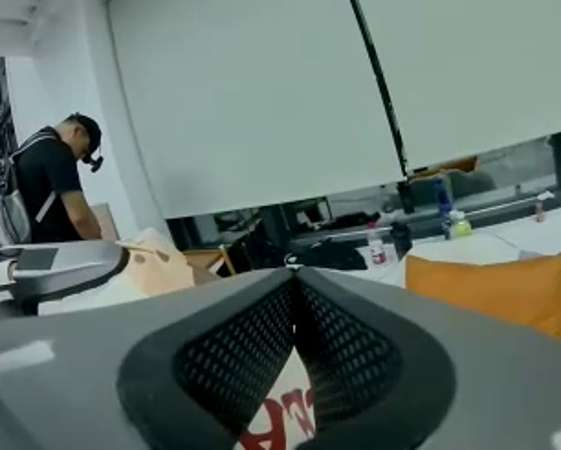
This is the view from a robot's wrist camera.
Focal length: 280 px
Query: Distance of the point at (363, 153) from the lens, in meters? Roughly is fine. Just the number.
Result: 1.16
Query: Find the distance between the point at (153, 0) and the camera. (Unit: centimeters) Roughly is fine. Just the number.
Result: 130
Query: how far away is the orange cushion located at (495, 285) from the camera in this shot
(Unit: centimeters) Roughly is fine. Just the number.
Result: 69
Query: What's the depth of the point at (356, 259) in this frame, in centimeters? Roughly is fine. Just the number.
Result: 133
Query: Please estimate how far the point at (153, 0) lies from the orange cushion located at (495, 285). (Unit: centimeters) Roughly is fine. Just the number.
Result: 221
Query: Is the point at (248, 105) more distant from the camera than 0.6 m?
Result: yep
